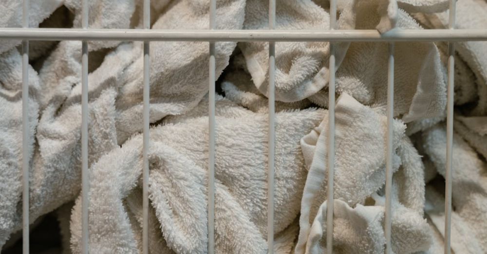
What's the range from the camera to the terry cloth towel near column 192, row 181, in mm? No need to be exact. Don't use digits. Seven hundred twenty millimetres.
